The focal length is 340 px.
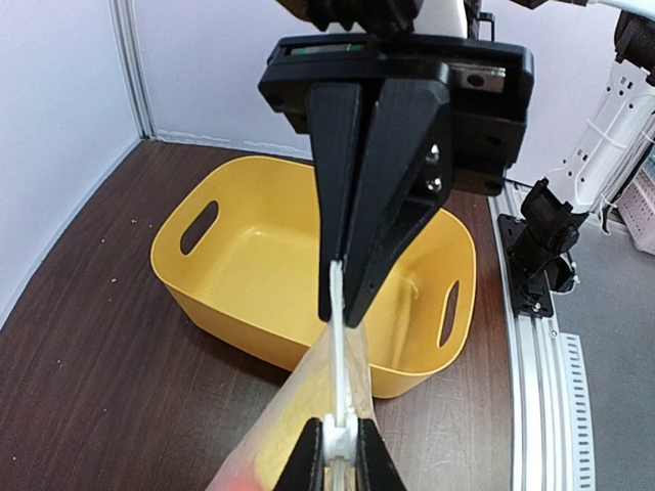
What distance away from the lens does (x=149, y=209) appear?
497mm

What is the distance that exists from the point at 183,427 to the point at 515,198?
652 millimetres

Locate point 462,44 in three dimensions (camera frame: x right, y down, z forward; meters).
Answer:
(0.042, -0.071, 0.095)

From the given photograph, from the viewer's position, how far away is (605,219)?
0.580 m

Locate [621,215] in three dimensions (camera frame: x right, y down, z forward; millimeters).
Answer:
(648, -92, 593)

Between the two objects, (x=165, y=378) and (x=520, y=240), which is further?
(x=520, y=240)

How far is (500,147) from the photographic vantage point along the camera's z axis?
0.119m

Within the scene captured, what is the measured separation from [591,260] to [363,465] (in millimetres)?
647

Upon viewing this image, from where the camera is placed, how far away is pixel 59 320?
358mm

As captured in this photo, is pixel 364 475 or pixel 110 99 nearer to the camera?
pixel 364 475

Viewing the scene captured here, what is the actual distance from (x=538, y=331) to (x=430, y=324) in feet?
0.611

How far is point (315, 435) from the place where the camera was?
80 mm

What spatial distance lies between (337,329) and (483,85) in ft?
0.311

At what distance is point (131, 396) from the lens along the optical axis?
1.045 ft

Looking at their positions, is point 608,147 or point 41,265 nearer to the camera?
point 608,147

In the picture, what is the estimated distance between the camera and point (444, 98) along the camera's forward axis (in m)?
0.092

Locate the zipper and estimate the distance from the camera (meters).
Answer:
(337, 358), 0.096 meters

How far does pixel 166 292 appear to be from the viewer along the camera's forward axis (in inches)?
16.07
